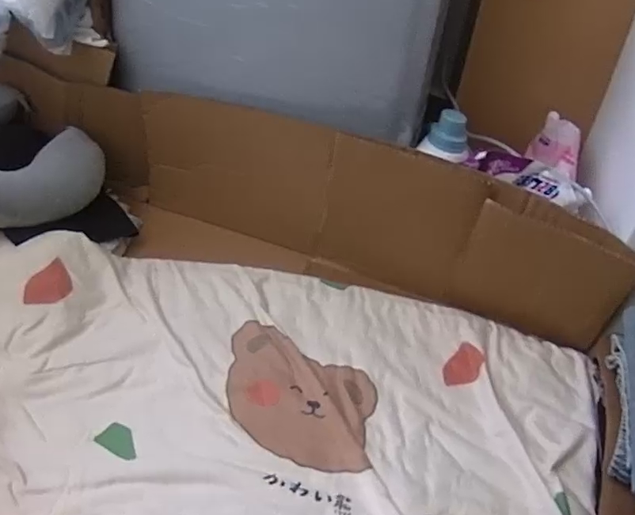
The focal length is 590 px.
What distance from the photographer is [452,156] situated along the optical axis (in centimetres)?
83.2

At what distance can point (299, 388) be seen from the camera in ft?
2.332

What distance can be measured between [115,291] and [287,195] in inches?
11.28

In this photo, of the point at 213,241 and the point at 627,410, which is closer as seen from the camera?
the point at 627,410

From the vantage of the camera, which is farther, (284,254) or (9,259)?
(284,254)

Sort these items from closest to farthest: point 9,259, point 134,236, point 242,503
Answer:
point 242,503, point 9,259, point 134,236

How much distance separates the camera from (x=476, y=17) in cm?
91.0

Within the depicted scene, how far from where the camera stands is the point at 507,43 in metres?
0.916

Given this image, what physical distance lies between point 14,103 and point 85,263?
30.7 cm

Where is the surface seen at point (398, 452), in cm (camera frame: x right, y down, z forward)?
(10.0, 22.9, 66.9)

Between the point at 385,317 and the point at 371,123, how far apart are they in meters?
0.277

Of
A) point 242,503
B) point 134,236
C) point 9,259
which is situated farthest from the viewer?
point 134,236

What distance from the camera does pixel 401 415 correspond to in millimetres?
709

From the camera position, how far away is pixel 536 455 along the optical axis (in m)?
0.683

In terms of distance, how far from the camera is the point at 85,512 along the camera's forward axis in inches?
21.72

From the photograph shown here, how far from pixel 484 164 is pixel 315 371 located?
37.7 cm

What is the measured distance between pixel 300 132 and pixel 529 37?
0.438 meters

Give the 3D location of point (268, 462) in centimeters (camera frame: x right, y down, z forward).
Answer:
(-5.4, 23.1, 63.5)

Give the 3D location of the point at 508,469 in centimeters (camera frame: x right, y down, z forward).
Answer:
(24.3, 25.0, 66.6)

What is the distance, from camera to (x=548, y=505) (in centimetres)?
62.6

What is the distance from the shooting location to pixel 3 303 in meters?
0.688

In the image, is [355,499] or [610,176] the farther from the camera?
[610,176]

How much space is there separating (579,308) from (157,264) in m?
0.607
